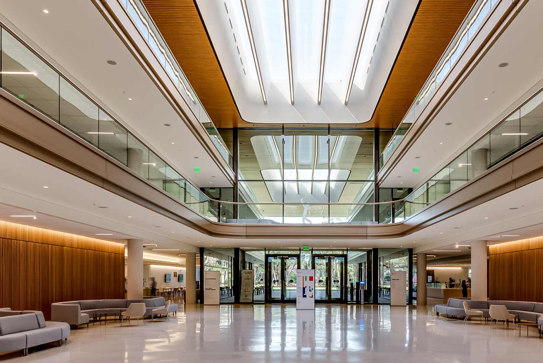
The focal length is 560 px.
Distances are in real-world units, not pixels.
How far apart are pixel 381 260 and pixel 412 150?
11.6 m

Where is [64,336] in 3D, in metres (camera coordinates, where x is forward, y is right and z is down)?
(14.10, -4.94, 3.70)

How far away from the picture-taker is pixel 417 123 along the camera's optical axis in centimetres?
1867

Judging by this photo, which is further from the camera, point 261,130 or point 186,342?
point 261,130

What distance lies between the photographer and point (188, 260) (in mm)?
30768

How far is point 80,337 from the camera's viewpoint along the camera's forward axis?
1613cm

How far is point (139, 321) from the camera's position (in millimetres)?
21388

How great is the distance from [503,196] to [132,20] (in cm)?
919

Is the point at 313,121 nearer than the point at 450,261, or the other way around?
the point at 313,121

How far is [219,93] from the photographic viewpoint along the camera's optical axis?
2241cm

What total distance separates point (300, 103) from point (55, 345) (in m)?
14.1

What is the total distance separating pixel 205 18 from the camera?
1541 centimetres

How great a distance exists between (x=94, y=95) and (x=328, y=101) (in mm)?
12011

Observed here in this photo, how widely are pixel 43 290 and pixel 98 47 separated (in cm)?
1269

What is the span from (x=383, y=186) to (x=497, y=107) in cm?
1372

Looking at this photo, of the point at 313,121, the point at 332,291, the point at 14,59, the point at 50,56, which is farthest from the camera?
the point at 332,291

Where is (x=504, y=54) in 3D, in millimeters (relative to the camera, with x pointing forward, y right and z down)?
(10926, 4660, -2547)

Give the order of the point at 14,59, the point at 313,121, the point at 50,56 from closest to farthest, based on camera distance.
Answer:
1. the point at 14,59
2. the point at 50,56
3. the point at 313,121

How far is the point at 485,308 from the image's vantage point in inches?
835

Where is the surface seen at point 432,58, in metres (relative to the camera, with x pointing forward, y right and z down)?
(17.95, 5.25, -4.00)

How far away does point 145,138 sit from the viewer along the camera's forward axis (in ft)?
64.8

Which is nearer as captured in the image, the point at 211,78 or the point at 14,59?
the point at 14,59

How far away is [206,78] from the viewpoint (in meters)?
20.7
